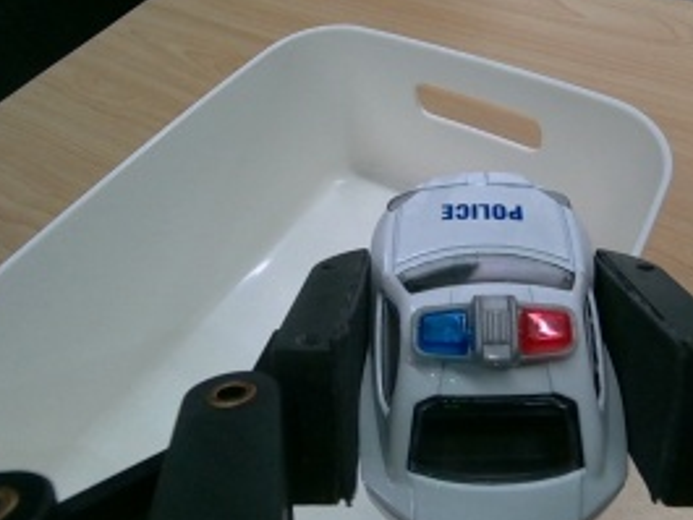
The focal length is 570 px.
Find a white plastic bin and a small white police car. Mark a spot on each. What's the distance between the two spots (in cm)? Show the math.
White plastic bin: at (134, 304), depth ≈ 26.6 cm
Small white police car: at (492, 437), depth ≈ 8.3 cm
Offset in the image plane ≈ 14.9 cm
Depth offset = 26.6 - 8.3 = 18.3 cm
Distance = √(offset in the image plane² + depth offset²) = √(14.9² + 18.3²) = 23.6 cm
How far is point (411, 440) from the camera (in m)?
0.083
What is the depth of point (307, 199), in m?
0.332
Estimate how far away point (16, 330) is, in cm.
22.5
